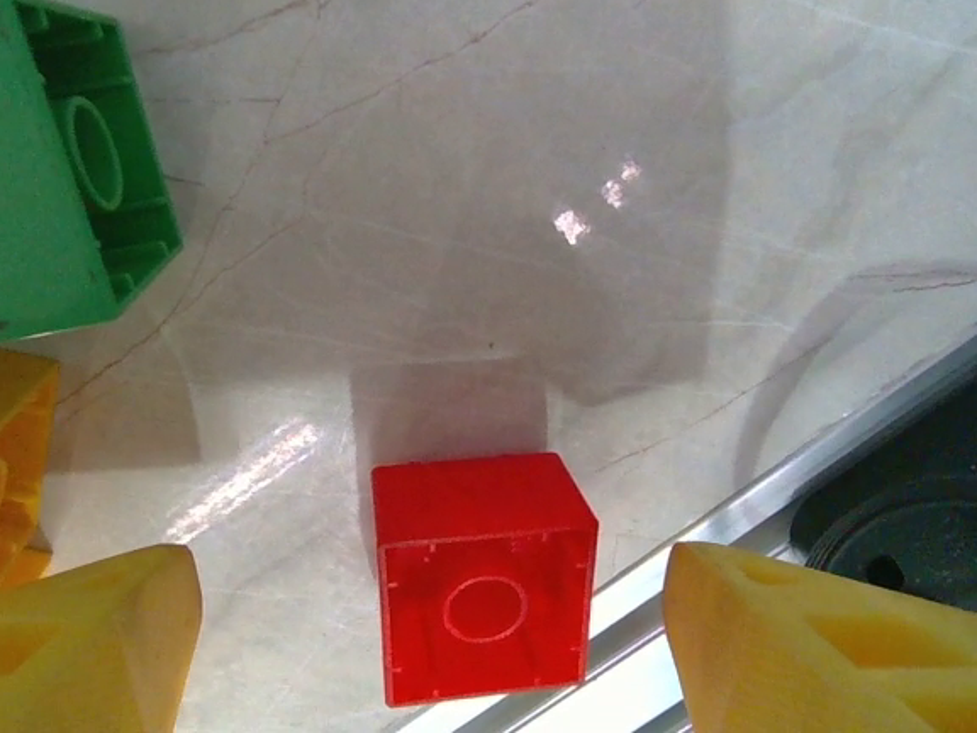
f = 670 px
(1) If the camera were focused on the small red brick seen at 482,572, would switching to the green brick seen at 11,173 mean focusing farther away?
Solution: no
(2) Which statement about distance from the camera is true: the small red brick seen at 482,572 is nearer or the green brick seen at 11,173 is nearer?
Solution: the green brick is nearer
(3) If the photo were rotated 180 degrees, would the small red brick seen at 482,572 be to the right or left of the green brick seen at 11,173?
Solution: left
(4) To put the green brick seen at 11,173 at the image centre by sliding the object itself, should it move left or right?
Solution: right
